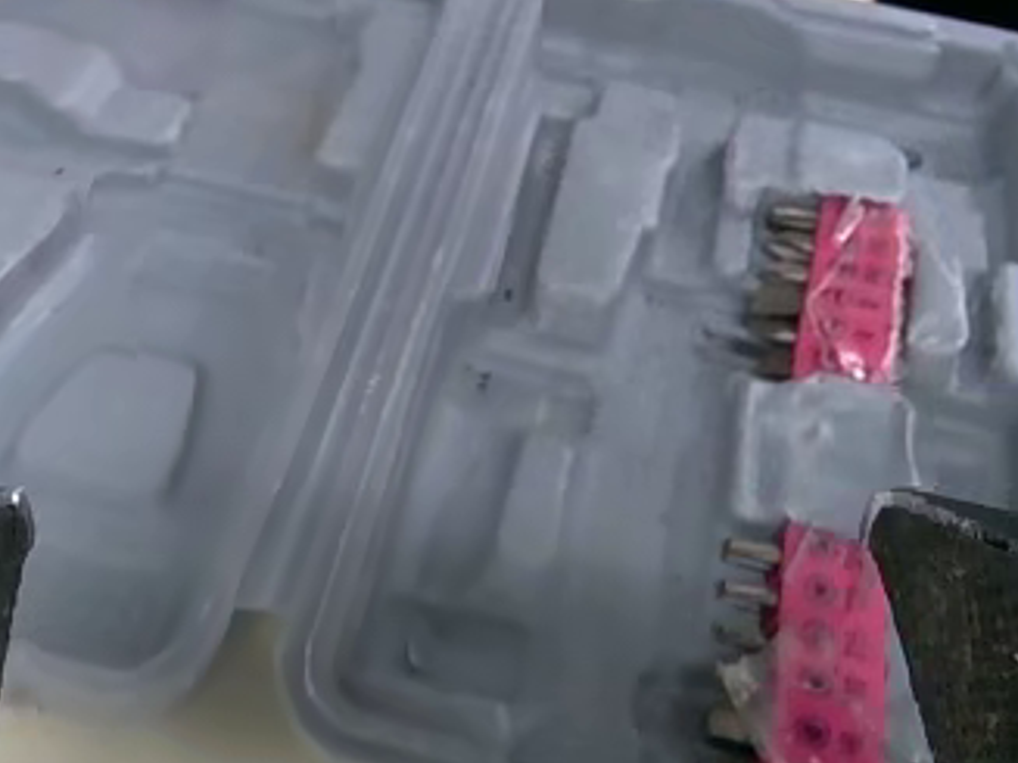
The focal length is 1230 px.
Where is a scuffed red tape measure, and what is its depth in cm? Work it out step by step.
Location: (829, 618)
Opposite edges: (771, 674), (886, 676)
Apparent size = √((886 - 771)² + (676 - 674)²) = 115 px
Physical size ≈ 1.7 cm
Depth = focal length · physical size / apparent size = 1230 · 1.7 / 115 = 18.2 cm
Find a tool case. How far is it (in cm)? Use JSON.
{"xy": [291, 250], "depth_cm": 23.1}
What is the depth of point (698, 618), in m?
0.189
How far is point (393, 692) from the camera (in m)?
0.167
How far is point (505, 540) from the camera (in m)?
0.194
